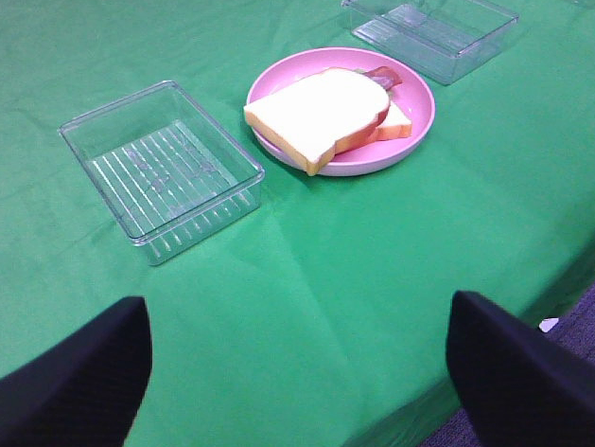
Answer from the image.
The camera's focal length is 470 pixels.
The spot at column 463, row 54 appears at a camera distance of 21.8 in.
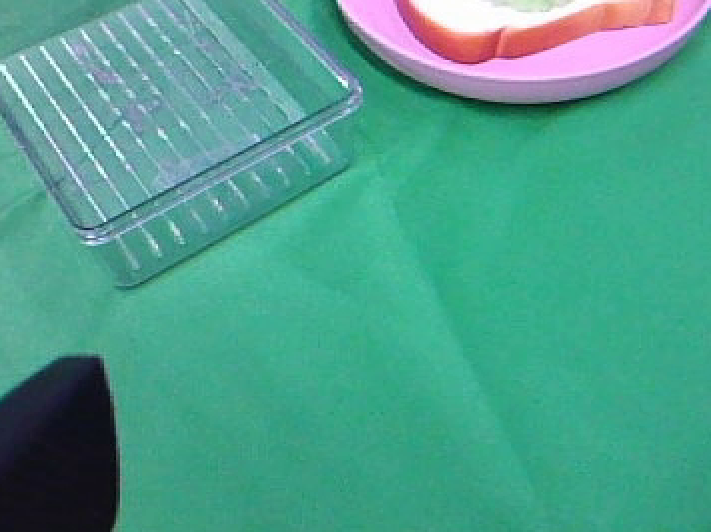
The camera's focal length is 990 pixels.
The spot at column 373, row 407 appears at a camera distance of 15.6 in.
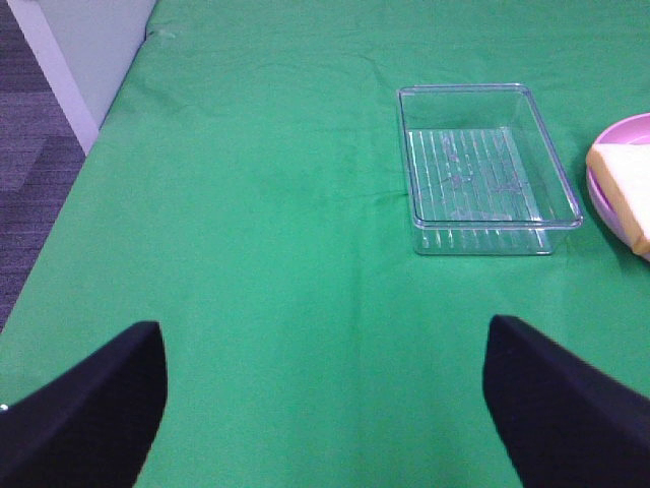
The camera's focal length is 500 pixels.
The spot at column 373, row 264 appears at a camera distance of 17.1 in.
